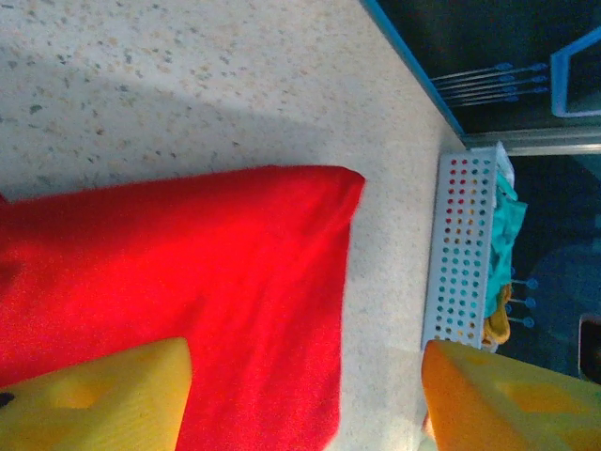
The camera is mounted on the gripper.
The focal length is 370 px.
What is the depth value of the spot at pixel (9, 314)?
It's roughly 0.108 meters from the lens.

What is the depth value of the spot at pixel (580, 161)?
It's roughly 0.663 meters from the lens.

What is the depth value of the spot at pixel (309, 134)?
It's roughly 0.278 meters from the lens.

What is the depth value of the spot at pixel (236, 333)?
It's roughly 0.181 meters from the lens.

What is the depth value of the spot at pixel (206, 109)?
It's roughly 0.197 meters from the lens.

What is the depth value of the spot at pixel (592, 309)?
It's roughly 0.638 meters from the lens.

